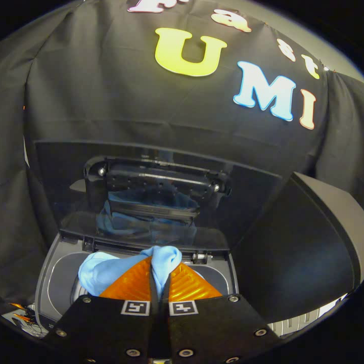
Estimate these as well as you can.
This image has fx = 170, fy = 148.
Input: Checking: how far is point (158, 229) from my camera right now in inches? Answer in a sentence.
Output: Along the camera's viewing axis, point (158, 229) is 11.4 in out.
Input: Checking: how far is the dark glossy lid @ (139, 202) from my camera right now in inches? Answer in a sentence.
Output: Along the camera's viewing axis, the dark glossy lid @ (139, 202) is 9.7 in out.
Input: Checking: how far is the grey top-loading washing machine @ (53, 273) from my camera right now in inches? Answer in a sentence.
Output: Along the camera's viewing axis, the grey top-loading washing machine @ (53, 273) is 7.5 in out.
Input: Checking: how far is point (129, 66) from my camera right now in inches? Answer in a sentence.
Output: Along the camera's viewing axis, point (129, 66) is 18.6 in out.
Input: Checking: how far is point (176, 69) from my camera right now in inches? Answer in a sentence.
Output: Along the camera's viewing axis, point (176, 69) is 20.8 in out.
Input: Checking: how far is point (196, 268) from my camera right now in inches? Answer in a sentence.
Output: Along the camera's viewing axis, point (196, 268) is 12.0 in out.
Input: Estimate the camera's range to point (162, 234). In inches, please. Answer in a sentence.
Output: The depth at point (162, 234) is 11.7 in.
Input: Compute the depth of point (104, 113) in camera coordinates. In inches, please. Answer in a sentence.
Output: The distance from the camera to point (104, 113) is 21.5 in.
